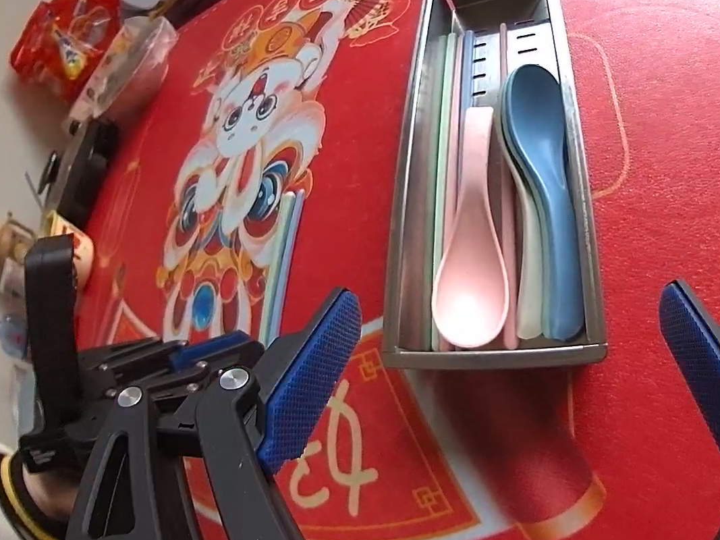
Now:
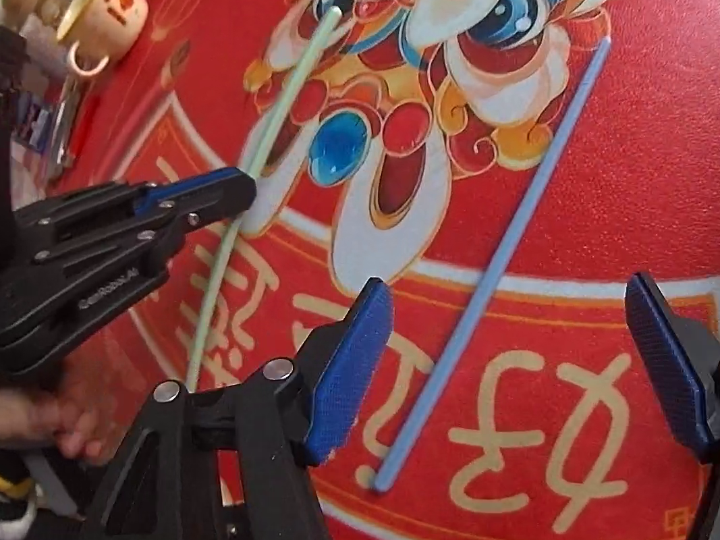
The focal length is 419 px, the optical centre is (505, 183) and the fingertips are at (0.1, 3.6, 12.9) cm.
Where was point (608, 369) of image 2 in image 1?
[338, 391]
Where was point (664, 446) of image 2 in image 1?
[388, 439]
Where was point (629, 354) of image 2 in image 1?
[346, 379]
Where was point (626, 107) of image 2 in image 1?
[320, 227]
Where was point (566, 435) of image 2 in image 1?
[330, 441]
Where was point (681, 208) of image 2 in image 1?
[355, 279]
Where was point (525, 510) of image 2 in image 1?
[330, 500]
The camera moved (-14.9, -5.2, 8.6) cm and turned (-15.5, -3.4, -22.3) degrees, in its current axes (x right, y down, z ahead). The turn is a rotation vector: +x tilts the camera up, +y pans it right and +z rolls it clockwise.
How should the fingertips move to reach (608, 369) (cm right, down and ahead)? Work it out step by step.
Same point in image 1: (338, 391)
Lens distortion: too large to triangulate
Estimated depth: about 14.5 cm
Right of the camera: about 4.0 cm
Down from the camera: about 7.1 cm
Offset = (right, down, depth) - fingertips = (4.0, 7.1, 14.5) - (0.1, 3.6, 12.9) = (3.9, 3.5, 1.6) cm
Between the fingers? no
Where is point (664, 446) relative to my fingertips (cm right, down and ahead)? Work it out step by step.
Same point in image 1: (388, 439)
Lens distortion: too large to triangulate
Estimated depth: about 13.1 cm
Right of the camera: about 6.2 cm
Down from the camera: about 10.3 cm
Offset = (right, down, depth) - fingertips = (6.2, 10.3, 13.1) - (0.1, 3.6, 12.9) = (6.1, 6.7, 0.2) cm
Between the fingers? no
